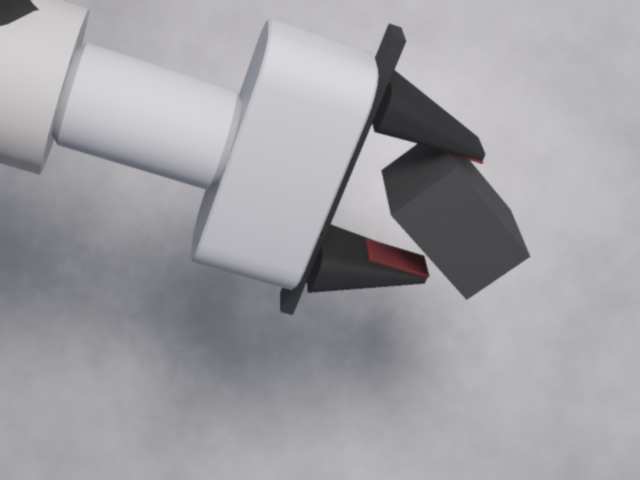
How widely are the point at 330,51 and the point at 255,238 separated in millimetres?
79

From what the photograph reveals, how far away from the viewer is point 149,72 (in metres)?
0.425

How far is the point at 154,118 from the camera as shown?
42.0 centimetres

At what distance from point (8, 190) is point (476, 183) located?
0.379m

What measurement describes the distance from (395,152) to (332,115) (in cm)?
31.0

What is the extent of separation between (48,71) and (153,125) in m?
0.044

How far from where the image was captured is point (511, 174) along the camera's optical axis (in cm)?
72.4

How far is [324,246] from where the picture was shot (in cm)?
46.2

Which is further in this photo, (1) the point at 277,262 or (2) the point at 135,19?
(2) the point at 135,19

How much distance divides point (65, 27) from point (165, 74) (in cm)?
4.2

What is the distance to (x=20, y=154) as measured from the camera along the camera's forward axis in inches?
16.27

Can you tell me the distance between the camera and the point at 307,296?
718 mm

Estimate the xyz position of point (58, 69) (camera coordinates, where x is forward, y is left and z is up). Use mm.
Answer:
(400, 94, 61)

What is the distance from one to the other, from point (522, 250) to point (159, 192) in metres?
0.330

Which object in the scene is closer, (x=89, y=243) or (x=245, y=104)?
(x=245, y=104)

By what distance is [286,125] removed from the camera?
419mm

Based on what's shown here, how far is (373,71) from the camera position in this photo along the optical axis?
0.422 m

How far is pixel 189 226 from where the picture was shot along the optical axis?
0.721m

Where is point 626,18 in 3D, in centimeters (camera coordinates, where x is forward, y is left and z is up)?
(73.0, -20.0, 14.5)

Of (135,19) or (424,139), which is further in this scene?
(135,19)

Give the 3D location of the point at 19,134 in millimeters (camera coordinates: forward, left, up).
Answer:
(406, 109, 38)
